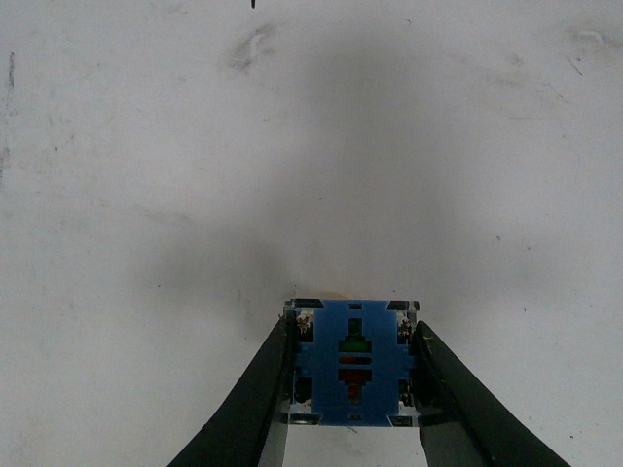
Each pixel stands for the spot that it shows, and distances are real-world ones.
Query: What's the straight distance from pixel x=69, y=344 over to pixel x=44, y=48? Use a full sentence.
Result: The segment joining pixel x=69, y=344 and pixel x=44, y=48 has a length of 14.6 cm.
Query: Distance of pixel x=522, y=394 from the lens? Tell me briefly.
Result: Looking through the camera, pixel x=522, y=394 is about 16.0 cm away.
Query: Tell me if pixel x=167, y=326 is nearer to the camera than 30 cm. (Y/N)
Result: Y
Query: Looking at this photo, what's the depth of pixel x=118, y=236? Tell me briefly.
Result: Measured from the camera, pixel x=118, y=236 is 17.3 cm away.
